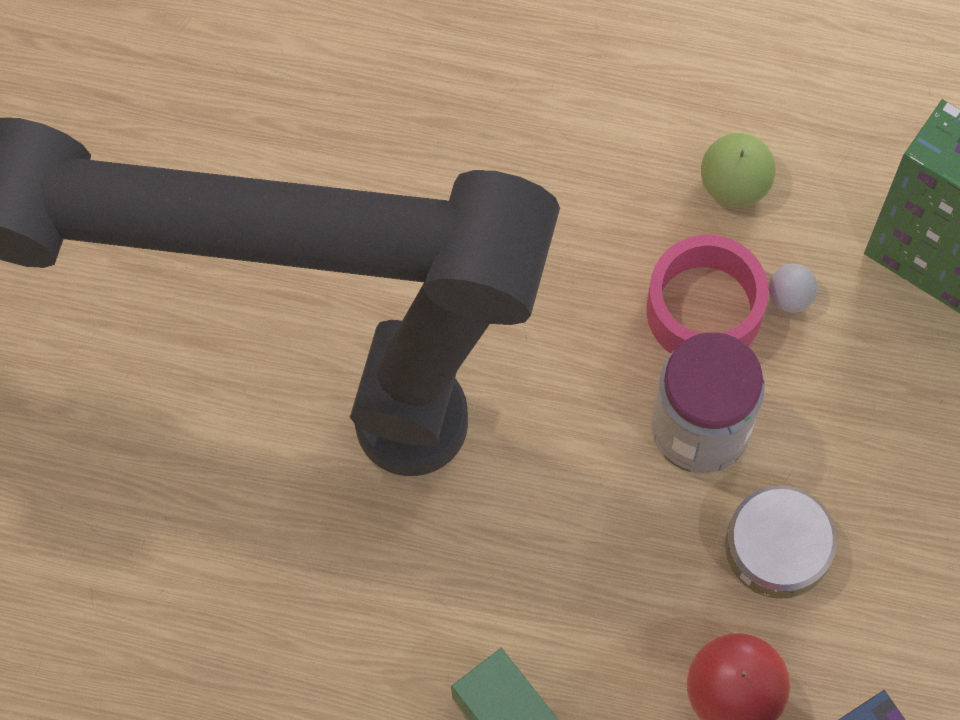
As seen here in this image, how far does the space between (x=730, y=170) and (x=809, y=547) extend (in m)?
0.317

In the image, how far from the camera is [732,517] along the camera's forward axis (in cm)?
179.8

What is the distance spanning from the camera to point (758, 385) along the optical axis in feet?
5.681

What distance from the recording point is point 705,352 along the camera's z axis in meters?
1.741

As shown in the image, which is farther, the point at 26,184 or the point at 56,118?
the point at 56,118

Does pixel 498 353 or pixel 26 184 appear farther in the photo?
pixel 498 353

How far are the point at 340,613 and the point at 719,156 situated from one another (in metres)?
0.482

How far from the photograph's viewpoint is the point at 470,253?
141.3 cm

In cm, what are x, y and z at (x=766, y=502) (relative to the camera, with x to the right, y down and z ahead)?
(22.5, 11.2, 179.8)

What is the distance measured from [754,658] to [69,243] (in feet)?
2.179

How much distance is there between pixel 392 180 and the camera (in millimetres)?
1929

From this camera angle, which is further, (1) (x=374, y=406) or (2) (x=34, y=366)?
(2) (x=34, y=366)

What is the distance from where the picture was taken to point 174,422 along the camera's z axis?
6.107 ft

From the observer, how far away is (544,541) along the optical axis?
1826 mm

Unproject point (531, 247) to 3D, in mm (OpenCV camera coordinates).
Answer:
(32, -70, 1426)

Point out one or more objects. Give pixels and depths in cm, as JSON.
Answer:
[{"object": "jar", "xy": [707, 402], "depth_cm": 172.8}, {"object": "can", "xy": [780, 542], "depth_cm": 178.7}]

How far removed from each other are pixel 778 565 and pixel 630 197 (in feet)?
1.129

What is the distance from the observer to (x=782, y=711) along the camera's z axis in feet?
5.695
